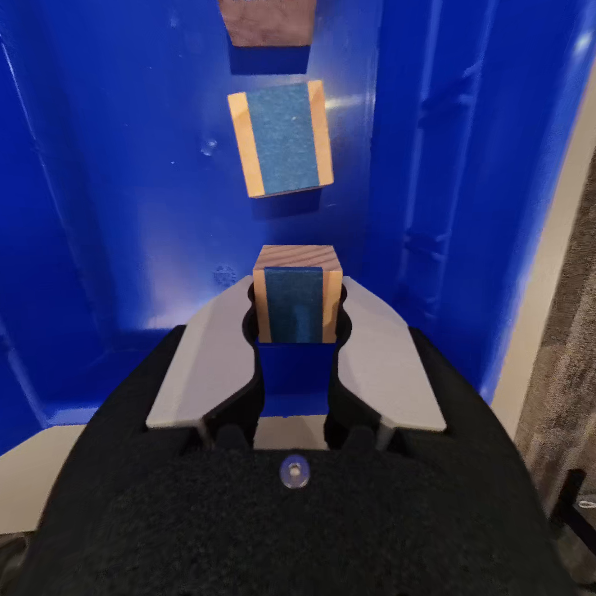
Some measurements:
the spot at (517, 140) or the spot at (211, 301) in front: The spot at (517, 140)
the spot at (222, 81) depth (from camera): 5.1 inches
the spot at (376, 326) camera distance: 3.6 inches
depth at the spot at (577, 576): 62.3 inches
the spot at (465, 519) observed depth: 1.7 inches
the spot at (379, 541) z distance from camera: 1.6 inches
